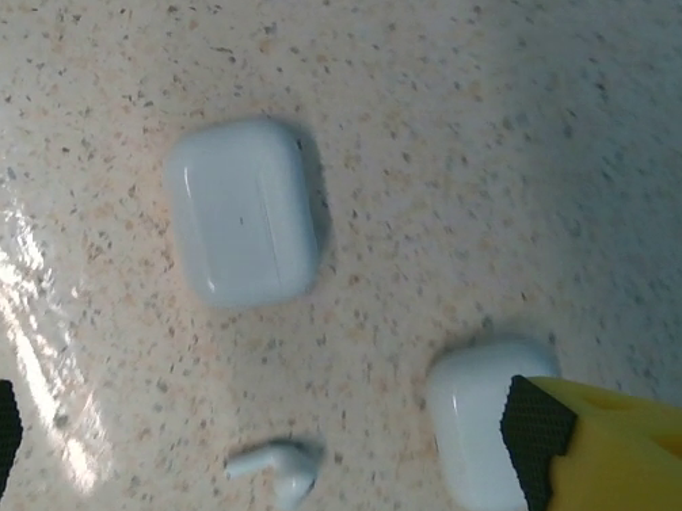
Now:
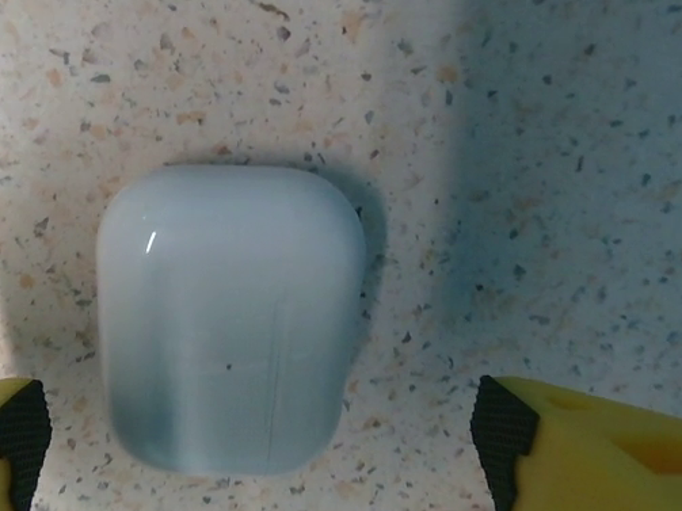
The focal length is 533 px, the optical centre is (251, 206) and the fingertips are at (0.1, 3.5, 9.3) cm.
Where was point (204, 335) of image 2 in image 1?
[224, 207]
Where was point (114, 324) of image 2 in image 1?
[179, 229]
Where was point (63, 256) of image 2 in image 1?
[146, 206]
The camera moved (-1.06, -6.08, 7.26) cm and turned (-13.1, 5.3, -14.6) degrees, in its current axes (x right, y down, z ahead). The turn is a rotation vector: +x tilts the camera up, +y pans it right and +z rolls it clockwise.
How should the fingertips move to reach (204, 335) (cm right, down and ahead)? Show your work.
Same point in image 1: (224, 207)
Lens distortion: small
With the camera's turn undone = (224, 207) rotated by (13.1, -5.3, 14.6) degrees = (190, 70)
Shift in y = 70 - 335 = -265 px
Pixels from centre = 70 - 206 = -136 px
Depth = (focal length * move down - pixels from centre * move ahead) / shift = (533 * (-6.08) - (-136) * 7.26) / (-265) = (-3240.64 - (-987.36)) / (-265) = -2253.28 / (-265) = 8.5 cm
Right of the camera = (x - centre x) * depth / focal length = (204 - 251) * 8.5 / 533 = -0.7 cm
Down from the camera = (y - centre y) * depth / focal length = (335 - 206) * 8.5 / 533 = 2.1 cm
From the fingertips = (right, down, depth) - fingertips = (-0.7, 2.1, 8.5) - (0.1, 3.5, 9.3) = (-0.8, -1.4, -0.8) cm
If I closed now, would that point be between the fingertips? maybe
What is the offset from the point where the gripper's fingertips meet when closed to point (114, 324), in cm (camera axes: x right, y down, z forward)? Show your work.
Same point in image 1: (179, 229)
Lens distortion: small
With the camera's turn undone = (179, 229) rotated by (13.1, -5.3, 14.6) degrees = (139, 80)
Shift in y = 80 - 324 = -244 px
Pixels from centre = 80 - 206 = -126 px
Depth = (focal length * move down - pixels from centre * move ahead) / shift = (533 * (-6.08) - (-126) * 7.26) / (-244) = (-3240.64 - (-914.76)) / (-244) = -2325.88 / (-244) = 9.5 cm
Right of the camera = (x - centre x) * depth / focal length = (114 - 251) * 9.5 / 533 = -2.4 cm
Down from the camera = (y - centre y) * depth / focal length = (324 - 206) * 9.5 / 533 = 2.1 cm
From the fingertips = (right, down, depth) - fingertips = (-2.4, 2.1, 9.5) - (0.1, 3.5, 9.3) = (-2.5, -1.4, 0.2) cm
If I closed now, would that point be between the fingertips? maybe
